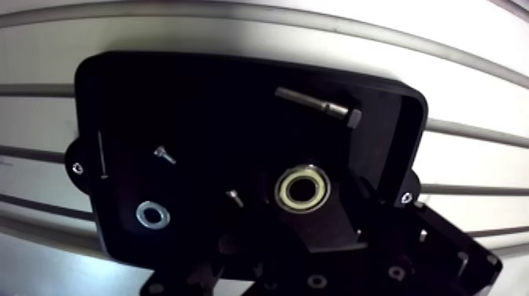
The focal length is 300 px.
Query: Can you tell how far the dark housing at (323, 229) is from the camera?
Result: 7.6 in.
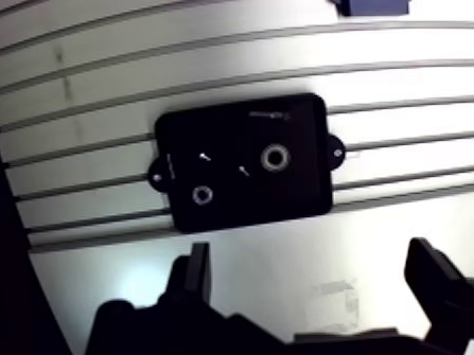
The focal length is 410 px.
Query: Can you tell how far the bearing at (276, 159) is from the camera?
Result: 19.0 in.
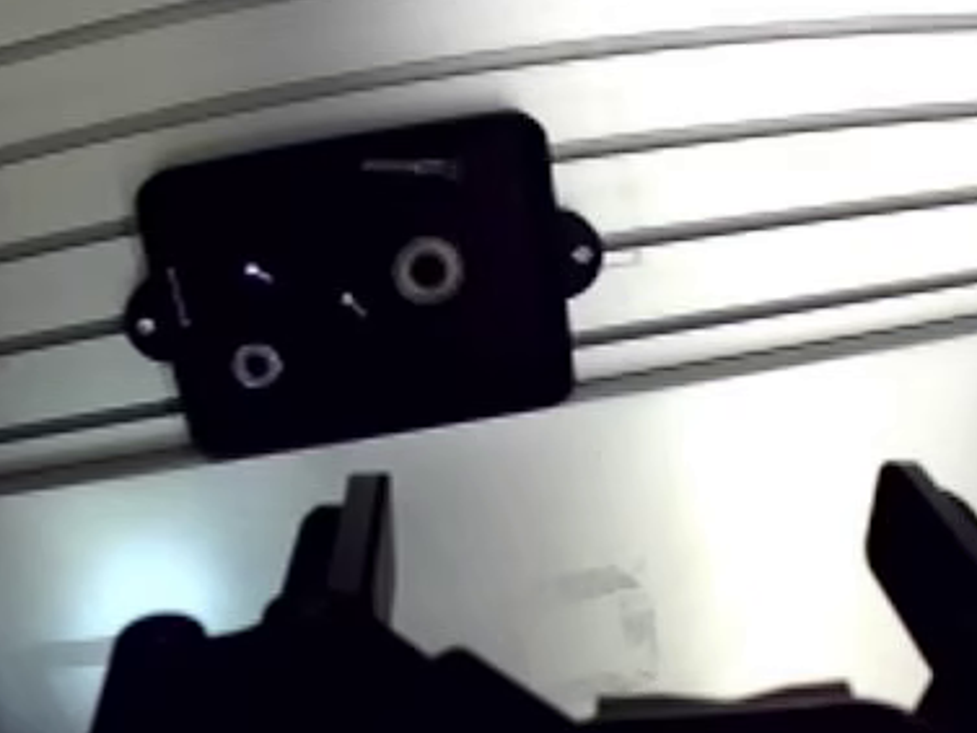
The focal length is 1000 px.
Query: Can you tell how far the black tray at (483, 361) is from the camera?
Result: 19.9 in.
